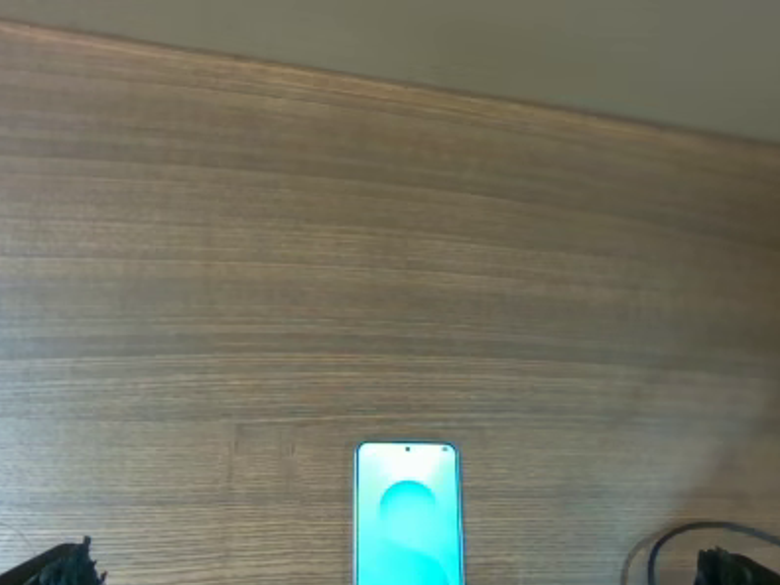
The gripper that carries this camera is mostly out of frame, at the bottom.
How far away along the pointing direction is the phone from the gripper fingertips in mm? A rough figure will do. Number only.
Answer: 249
